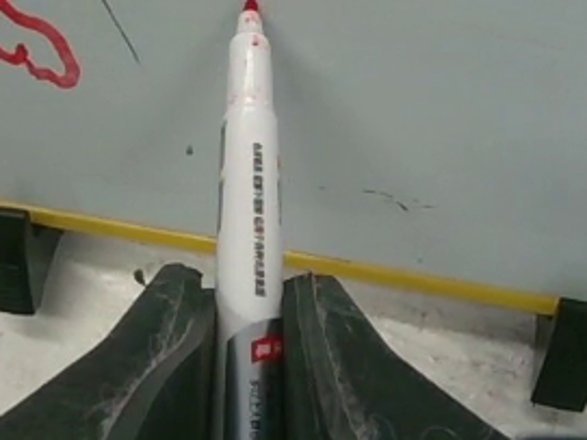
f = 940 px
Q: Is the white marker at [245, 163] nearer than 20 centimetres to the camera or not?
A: yes
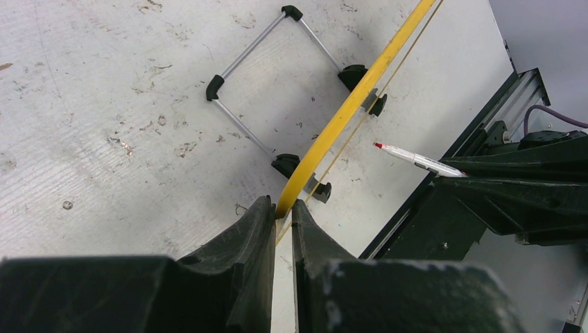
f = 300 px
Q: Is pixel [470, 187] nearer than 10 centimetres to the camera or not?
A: no
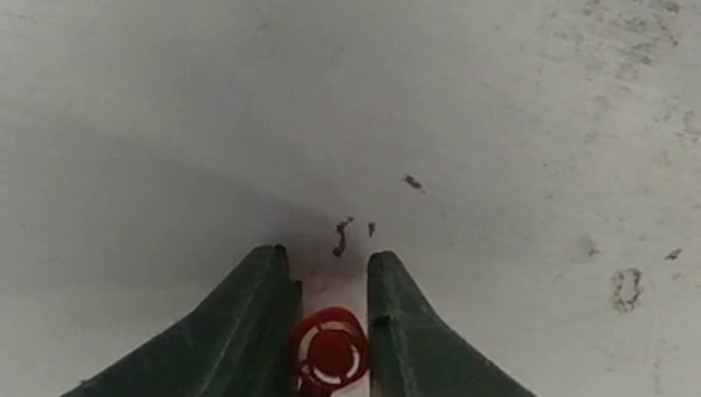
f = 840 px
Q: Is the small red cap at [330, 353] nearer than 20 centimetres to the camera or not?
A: yes
